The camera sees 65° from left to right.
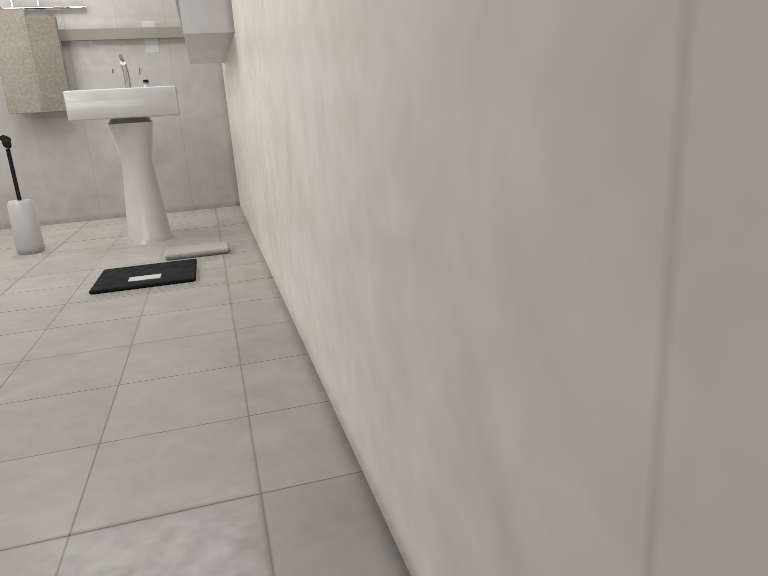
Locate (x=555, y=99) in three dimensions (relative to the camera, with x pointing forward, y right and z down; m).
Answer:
(0.367, 0.105, -0.115)

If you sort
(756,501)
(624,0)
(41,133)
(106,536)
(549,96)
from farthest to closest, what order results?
(41,133) → (106,536) → (549,96) → (624,0) → (756,501)

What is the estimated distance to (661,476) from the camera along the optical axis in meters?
0.320

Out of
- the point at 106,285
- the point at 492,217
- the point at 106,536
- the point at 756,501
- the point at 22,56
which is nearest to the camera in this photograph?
the point at 756,501

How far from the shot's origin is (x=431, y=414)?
0.698 meters

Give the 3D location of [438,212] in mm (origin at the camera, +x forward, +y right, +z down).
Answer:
(586, 53, -74)

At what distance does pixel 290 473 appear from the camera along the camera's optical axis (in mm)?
1197

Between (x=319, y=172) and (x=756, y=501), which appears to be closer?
(x=756, y=501)

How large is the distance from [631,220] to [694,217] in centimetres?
4.3

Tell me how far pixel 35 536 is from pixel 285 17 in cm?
114.8

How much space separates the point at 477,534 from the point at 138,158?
356.3cm

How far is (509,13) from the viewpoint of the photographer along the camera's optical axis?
0.406m

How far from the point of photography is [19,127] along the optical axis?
458.0cm

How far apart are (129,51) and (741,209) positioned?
5212 millimetres

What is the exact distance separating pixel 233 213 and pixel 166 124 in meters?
0.934

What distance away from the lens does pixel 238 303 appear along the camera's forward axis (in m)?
2.355

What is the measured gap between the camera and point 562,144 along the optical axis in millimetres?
366

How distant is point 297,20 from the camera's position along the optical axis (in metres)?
1.200

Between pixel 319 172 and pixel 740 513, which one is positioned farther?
pixel 319 172

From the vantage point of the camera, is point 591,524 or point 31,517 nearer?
point 591,524

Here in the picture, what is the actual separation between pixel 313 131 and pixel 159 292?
5.421 ft

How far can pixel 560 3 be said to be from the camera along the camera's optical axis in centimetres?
34.9

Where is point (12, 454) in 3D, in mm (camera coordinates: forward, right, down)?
(1339, -827, 370)
